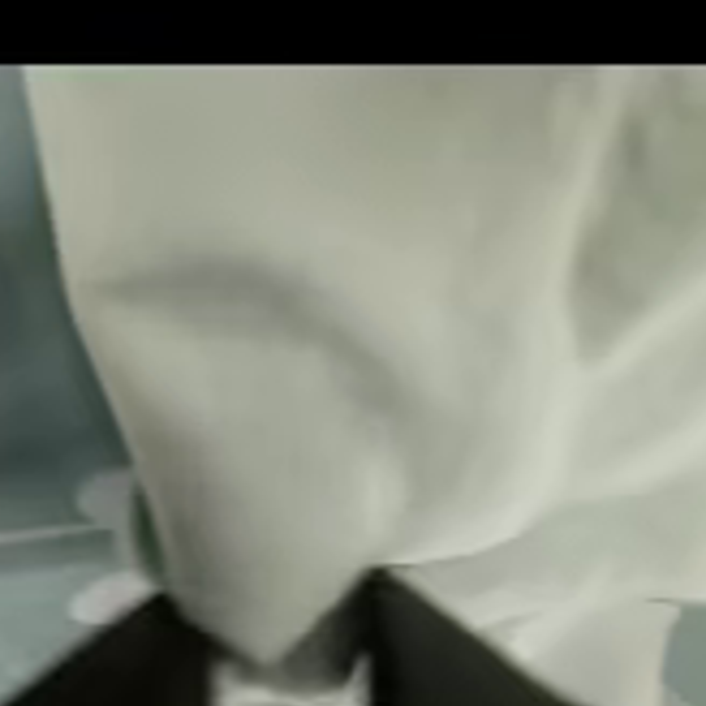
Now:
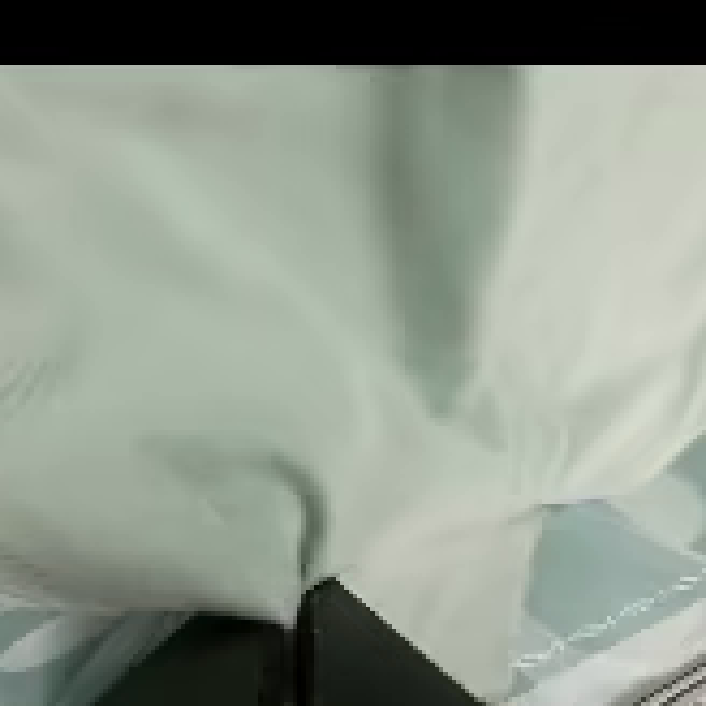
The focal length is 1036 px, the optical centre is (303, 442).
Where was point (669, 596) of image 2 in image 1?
out of view
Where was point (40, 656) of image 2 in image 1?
[107, 606]
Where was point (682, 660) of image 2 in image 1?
out of view
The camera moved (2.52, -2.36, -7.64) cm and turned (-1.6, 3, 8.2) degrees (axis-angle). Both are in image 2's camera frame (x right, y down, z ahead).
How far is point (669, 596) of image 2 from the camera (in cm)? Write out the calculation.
Match in image 1: out of view, so can't triangulate
Depth by eye: about 45.9 cm
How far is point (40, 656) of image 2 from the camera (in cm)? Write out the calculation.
Match in image 1: (107, 606)
Lens distortion: small
Without the rotation = (107, 606) rotated by (1.6, -3, -8.2) degrees = (75, 608)
Shift in y = 608 - 656 = -48 px
Pixels from centre = 608 - 442 = 166 px
Depth = (focal length * move down - pixels from centre * move ahead) / shift = (1036 * (-2.36) - 166 * (-7.64)) / (-48) = (-2444.96 - (-1268.24)) / (-48) = -1176.72 / (-48) = 24.5 cm
